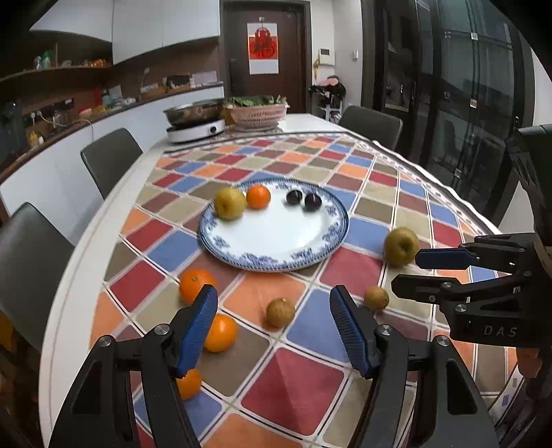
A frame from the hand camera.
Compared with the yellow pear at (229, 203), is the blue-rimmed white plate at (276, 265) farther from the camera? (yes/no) no
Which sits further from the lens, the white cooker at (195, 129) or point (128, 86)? point (128, 86)
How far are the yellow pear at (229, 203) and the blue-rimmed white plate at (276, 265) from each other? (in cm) 11.9 centimeters
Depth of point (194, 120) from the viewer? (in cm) 67.6 centimeters
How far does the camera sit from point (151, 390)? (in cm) 4.5 centimeters
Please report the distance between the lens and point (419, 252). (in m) 0.160 meters
